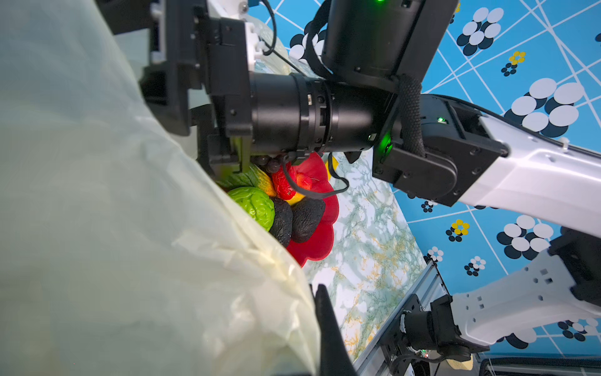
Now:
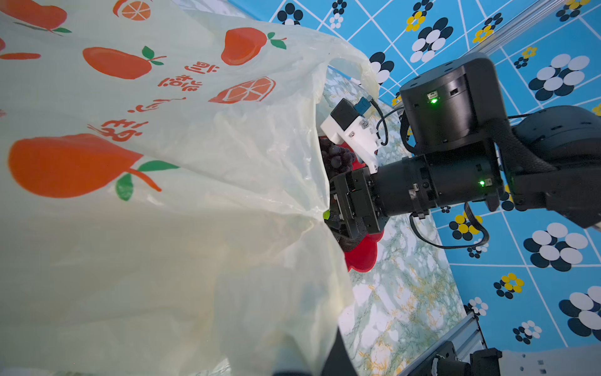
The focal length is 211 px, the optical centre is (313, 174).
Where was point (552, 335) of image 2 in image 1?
[493, 263]
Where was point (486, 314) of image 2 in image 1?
[443, 259]
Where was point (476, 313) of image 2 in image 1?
[434, 260]
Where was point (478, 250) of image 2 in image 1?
[430, 205]
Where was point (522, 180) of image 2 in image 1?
moved
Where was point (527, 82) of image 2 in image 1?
[455, 38]
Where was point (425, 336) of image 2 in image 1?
[392, 296]
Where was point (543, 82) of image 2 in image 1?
[468, 37]
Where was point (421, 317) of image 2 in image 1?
[386, 280]
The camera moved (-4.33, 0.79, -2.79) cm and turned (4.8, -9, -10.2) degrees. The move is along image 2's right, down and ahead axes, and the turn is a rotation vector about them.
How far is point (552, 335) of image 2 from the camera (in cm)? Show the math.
Same point in image 1: (493, 263)
Lens distortion: small, but non-square pixels can throw off triangulation
Depth ≈ 52.9 cm
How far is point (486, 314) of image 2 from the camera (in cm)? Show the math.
Same point in image 1: (443, 259)
Lens distortion: small, but non-square pixels can throw off triangulation
Depth ≈ 62.8 cm
